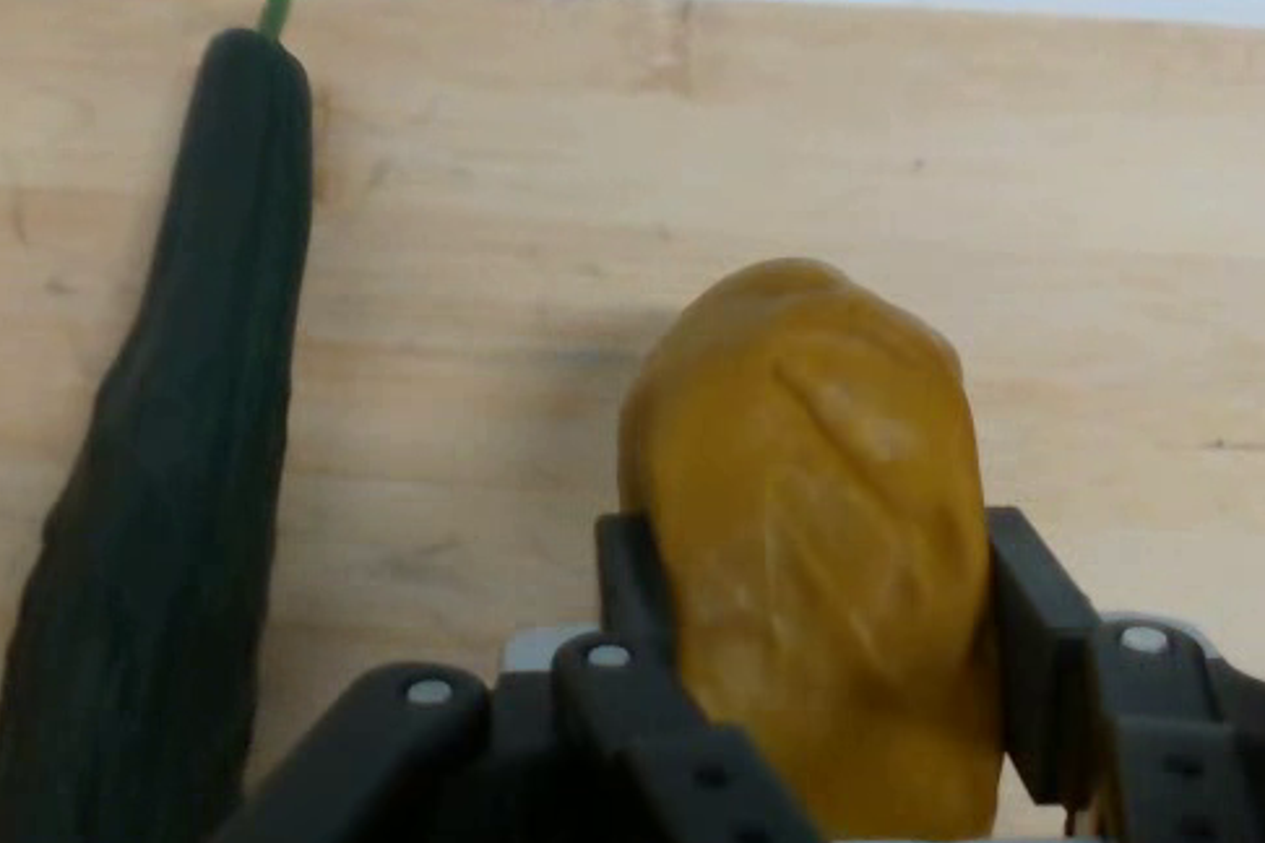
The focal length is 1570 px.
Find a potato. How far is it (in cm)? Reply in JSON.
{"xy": [821, 534], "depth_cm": 17.6}
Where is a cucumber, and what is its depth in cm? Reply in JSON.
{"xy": [167, 604], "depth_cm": 22.4}
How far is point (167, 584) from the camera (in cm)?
22.5
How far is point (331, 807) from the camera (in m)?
0.124
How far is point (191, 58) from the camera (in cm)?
28.3
